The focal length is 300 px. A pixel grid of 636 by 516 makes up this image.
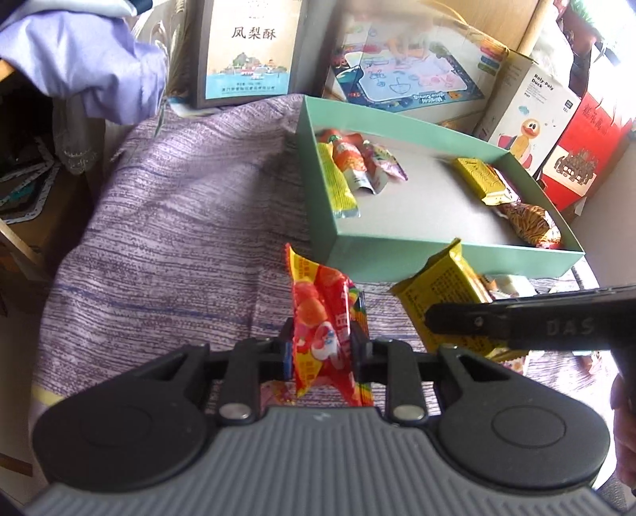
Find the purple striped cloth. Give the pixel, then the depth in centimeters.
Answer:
(179, 222), 22.7 centimeters

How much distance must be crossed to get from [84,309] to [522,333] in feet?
0.87

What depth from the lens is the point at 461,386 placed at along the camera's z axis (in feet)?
0.22

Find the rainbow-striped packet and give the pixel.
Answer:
(360, 314)

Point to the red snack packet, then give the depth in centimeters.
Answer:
(320, 318), 13.4 centimeters

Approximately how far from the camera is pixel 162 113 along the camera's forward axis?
1.114 feet

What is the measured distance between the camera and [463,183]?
1.295ft

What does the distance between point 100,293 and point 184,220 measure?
94 mm

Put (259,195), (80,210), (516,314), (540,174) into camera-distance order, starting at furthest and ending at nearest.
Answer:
(540,174)
(80,210)
(259,195)
(516,314)

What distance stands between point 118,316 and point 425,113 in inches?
21.56

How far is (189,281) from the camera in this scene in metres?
0.21

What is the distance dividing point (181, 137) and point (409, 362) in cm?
32.1

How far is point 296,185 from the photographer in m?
0.30

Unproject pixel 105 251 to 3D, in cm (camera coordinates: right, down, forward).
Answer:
(-17.1, -0.3, 19.2)

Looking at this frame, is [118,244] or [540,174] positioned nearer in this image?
[118,244]

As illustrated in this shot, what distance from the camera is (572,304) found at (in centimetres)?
7.8

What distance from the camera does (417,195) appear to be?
0.34 metres

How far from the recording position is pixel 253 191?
27.6 cm

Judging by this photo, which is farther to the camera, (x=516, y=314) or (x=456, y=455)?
(x=516, y=314)

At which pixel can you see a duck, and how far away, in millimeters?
(530, 128), 406 millimeters

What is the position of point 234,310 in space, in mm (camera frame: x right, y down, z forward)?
(-61, 39, 201)
